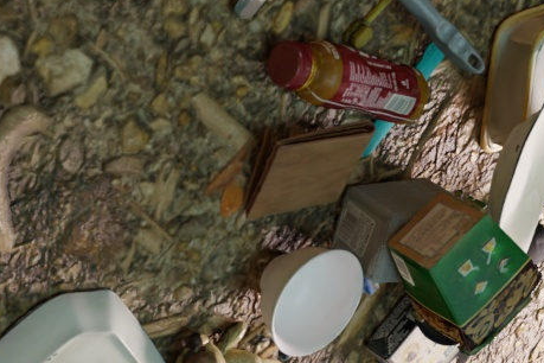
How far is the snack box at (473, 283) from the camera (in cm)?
106.4
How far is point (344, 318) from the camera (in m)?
1.16
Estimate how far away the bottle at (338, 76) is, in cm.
99.2
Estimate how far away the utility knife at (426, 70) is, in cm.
108.7
